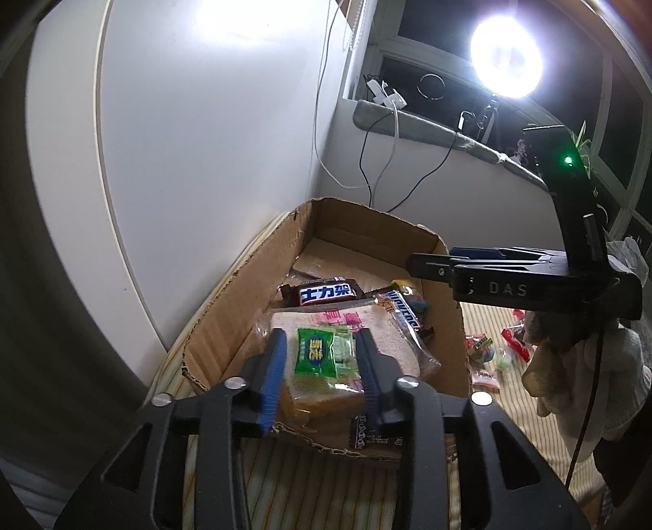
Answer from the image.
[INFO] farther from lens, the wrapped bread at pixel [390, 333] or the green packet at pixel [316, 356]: The wrapped bread.
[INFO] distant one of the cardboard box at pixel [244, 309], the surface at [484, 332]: The surface at [484, 332].
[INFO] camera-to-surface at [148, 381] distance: 14 cm.
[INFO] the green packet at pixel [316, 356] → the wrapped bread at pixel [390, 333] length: 7 cm.
